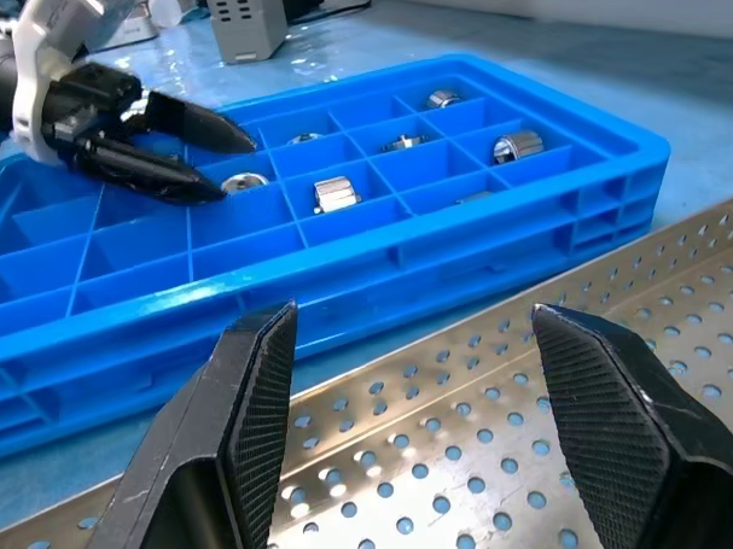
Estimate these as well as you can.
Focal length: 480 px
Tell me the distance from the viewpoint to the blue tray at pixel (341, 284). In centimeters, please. 19.6 centimeters.
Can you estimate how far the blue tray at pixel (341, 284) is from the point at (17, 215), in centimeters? roughly 23.0 centimeters
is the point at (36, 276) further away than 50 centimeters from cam no
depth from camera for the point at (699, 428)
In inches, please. Maybe 2.5 inches.
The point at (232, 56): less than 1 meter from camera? yes
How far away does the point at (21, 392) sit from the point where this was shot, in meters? Roughly 0.169 meters.
